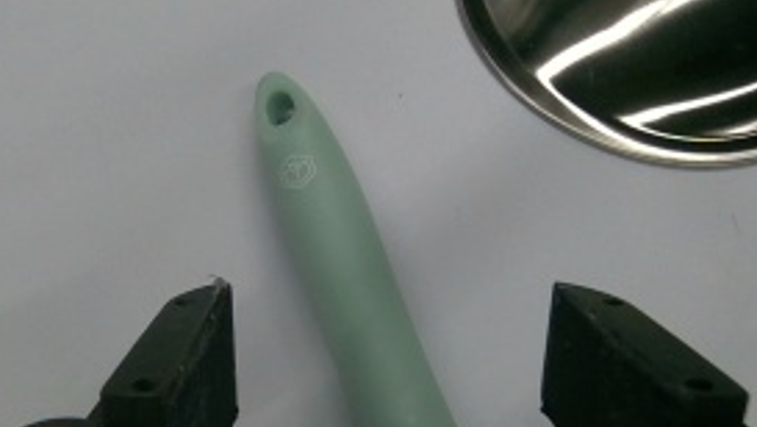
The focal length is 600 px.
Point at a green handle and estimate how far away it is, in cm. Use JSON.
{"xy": [389, 384], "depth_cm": 14.1}
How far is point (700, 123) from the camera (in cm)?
19.3
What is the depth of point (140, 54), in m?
0.201
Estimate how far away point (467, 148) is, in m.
0.193
